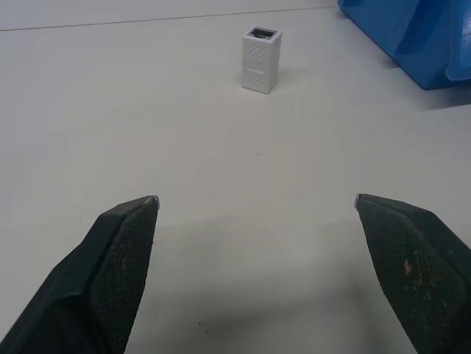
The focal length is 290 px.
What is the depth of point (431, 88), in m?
0.207
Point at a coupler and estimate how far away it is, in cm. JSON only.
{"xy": [262, 60], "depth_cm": 18.6}
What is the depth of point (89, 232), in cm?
6.9
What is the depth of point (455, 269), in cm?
5.8
